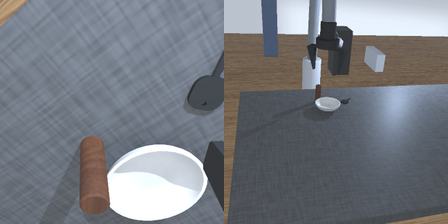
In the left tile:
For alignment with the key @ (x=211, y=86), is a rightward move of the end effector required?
yes
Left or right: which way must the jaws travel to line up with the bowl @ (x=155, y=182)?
From the hand's current position, the bowl @ (x=155, y=182) is to the right.
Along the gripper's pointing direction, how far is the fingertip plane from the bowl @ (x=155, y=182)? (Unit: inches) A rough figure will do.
Counting only the direction the gripper points, the bowl @ (x=155, y=182) is ahead of the jaw tips by 4 in.
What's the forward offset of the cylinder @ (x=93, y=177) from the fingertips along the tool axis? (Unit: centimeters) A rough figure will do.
The forward distance from the fingertips along the gripper's pointing direction to the cylinder @ (x=93, y=177) is 5 cm.
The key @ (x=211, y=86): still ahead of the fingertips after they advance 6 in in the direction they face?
no
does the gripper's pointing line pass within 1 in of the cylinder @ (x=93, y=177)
no
